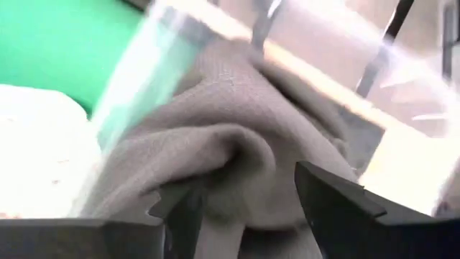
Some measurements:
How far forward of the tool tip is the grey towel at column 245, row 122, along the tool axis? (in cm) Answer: 2.1 centimetres
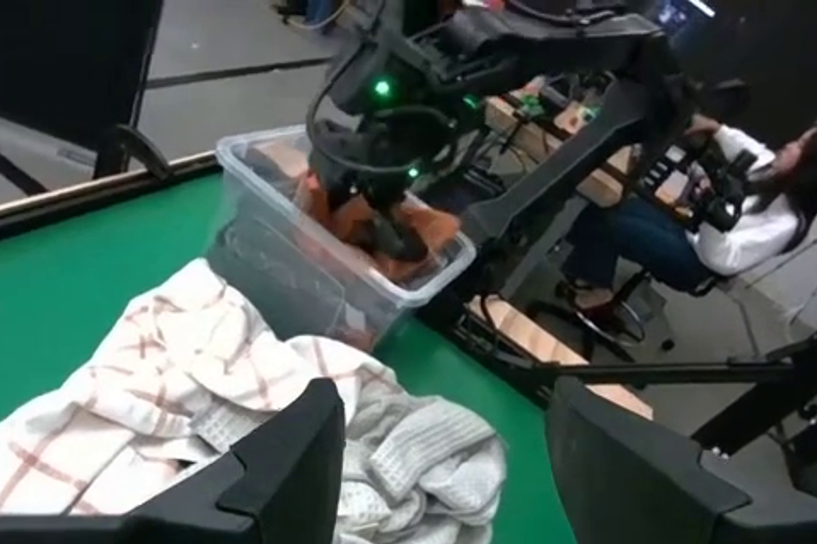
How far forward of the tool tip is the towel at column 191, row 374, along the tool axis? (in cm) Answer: 31.2 centimetres
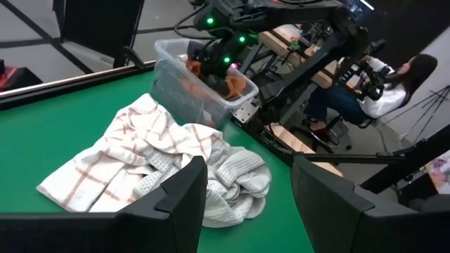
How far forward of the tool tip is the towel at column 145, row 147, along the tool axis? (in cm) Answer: 31.4 centimetres
